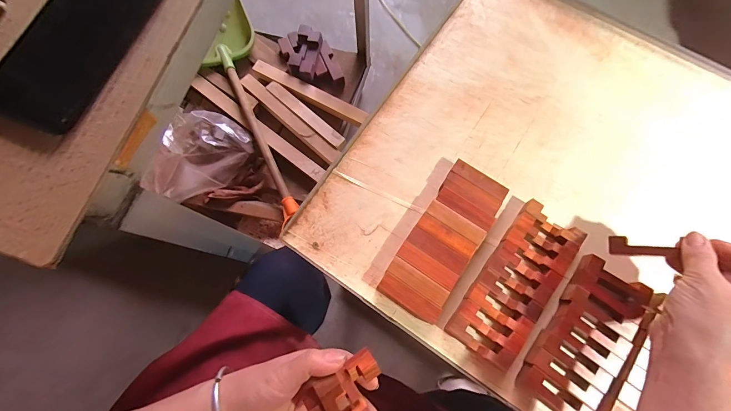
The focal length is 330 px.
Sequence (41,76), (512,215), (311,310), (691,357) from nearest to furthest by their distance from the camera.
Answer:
1. (691,357)
2. (41,76)
3. (512,215)
4. (311,310)

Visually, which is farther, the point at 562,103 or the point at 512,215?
the point at 562,103

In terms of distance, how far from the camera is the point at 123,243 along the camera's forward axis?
1002 millimetres

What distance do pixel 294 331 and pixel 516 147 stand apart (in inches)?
16.46

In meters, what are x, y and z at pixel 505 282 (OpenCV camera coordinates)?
(0.175, 0.096, 0.414)

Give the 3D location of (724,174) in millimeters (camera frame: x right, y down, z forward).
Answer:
(511, -44, 474)

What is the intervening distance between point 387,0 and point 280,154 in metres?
0.790

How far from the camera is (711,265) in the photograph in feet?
1.042

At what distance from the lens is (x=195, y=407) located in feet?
1.023

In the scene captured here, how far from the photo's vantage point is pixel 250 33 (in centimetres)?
103.4

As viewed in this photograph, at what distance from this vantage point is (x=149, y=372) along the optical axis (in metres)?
0.414

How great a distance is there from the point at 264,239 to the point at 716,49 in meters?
1.891

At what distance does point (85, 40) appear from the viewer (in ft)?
1.084

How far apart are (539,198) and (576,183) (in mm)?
67

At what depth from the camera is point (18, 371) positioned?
100.2cm

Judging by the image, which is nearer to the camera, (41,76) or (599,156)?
(41,76)

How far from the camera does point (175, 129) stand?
83.9cm

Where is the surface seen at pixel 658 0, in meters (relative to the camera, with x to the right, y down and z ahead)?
(1.044, -0.729, 1.183)

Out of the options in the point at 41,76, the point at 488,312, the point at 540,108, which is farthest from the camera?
the point at 540,108

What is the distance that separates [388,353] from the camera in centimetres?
93.6

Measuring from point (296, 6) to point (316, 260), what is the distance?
45.92 inches

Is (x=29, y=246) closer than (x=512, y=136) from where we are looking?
Yes

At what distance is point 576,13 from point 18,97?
724 mm
